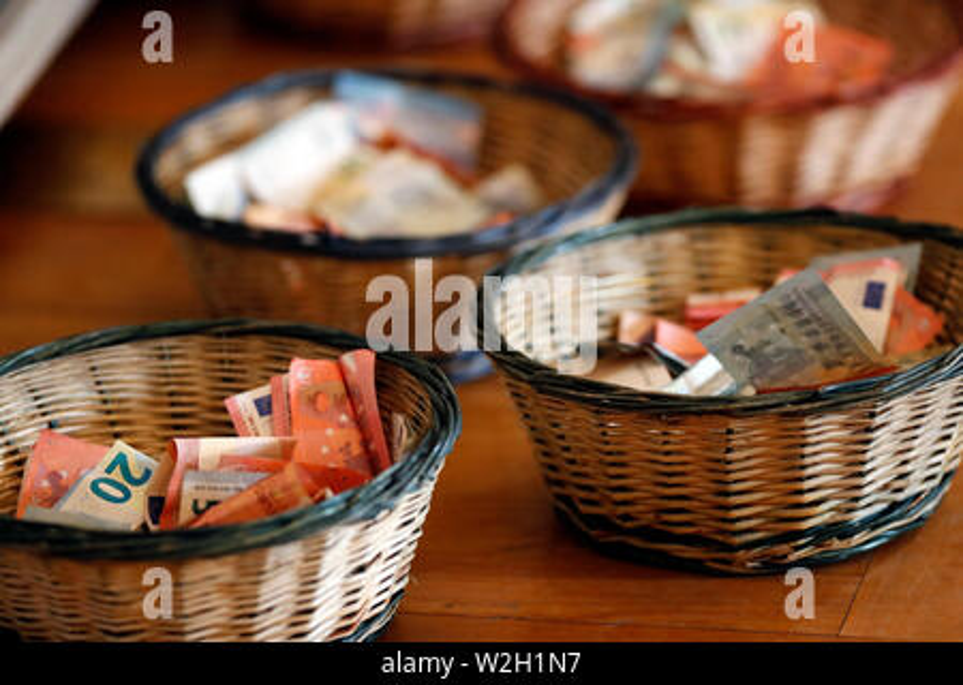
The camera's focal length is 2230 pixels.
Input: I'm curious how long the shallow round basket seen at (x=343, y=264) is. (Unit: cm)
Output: 25.5
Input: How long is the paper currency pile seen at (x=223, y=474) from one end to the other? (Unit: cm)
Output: 17.1
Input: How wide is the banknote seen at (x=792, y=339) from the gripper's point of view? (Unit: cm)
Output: 5.0
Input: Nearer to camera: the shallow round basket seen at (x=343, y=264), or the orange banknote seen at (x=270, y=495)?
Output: orange banknote
